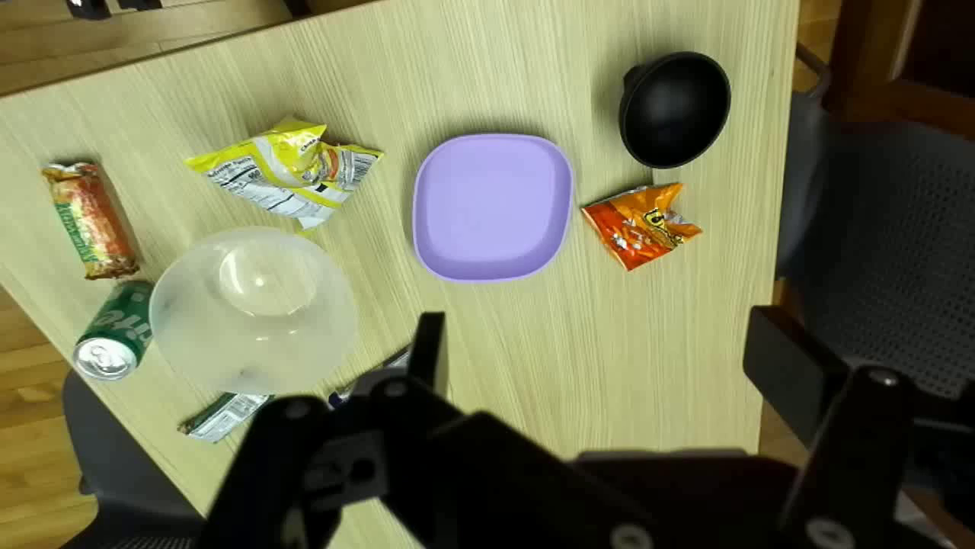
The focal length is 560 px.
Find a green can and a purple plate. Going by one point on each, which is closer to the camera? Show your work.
Green can: pixel (116, 332), depth ≈ 53.9 cm
Purple plate: pixel (494, 207), depth ≈ 66.3 cm
Comparison: 53.9 < 66.3
Closer to the camera: green can
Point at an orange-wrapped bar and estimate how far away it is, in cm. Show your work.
Pixel: (92, 222)
Edges: (67, 166), (114, 278)
Apparent span = √((114 - 67)² + (278 - 166)²) = 121 px
Physical span ≈ 11.9 cm
Distance = focal length · physical span / apparent span = 560 · 11.9 / 121 = 55.1 cm
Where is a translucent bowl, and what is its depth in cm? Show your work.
Pixel: (255, 313)
Edges: (253, 227), (253, 395)
Apparent span = 395 - 227 = 168 px
Physical span ≈ 19.2 cm
Distance = focal length · physical span / apparent span = 560 · 19.2 / 168 = 64.0 cm
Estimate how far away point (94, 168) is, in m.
0.538
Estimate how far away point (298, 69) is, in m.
0.540
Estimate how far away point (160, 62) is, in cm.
51.2
